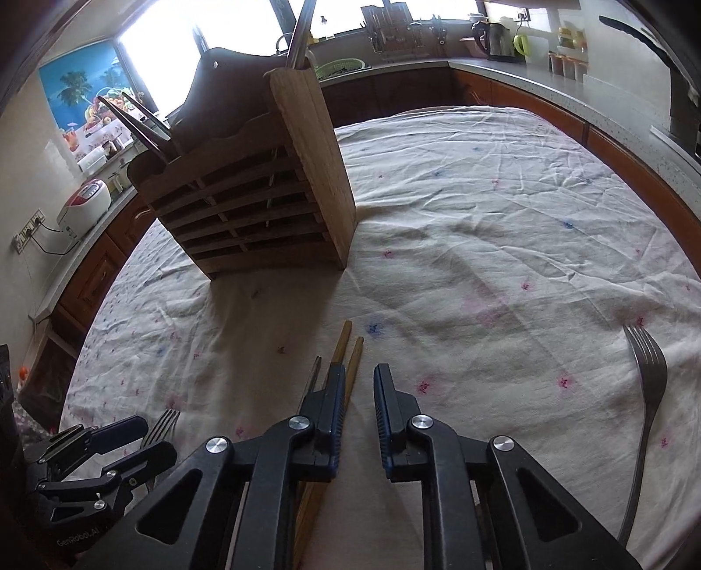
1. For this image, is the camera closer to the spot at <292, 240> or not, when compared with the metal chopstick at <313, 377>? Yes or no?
No.
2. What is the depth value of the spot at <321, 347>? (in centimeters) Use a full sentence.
The camera depth at the spot at <321, 347> is 15 cm.
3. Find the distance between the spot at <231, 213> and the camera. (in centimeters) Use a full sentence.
The depth of the spot at <231, 213> is 16 cm.
